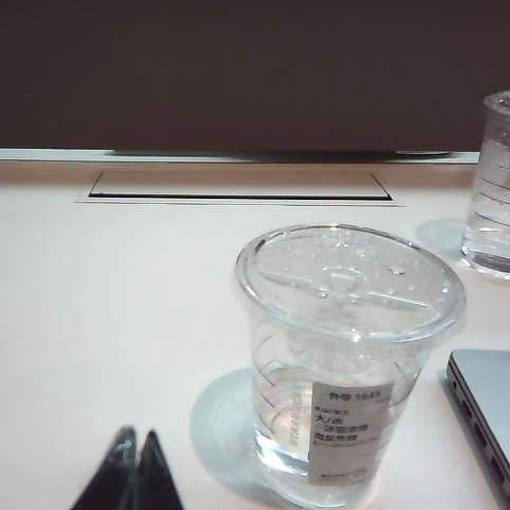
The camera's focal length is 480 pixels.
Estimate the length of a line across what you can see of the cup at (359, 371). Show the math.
Real size ≈ 12.9 cm
Edge pixels: (343, 224), (372, 479)
Size in pixels = √((372 − 343)² + (479 − 224)²) = 257 px
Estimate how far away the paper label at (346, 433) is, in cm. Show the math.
Real size ≈ 3.2 cm
Edge pixels: (311, 431), (381, 435)
Size in pixels = √((381 − 311)² + (435 − 431)²) = 70 px
Distance from the camera = focal length × real size ÷ size in pixels = 480 × 3.2 ÷ 70 = 21.9 cm
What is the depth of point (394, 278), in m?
0.20
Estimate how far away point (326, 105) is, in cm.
67.3
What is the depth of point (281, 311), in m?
0.19
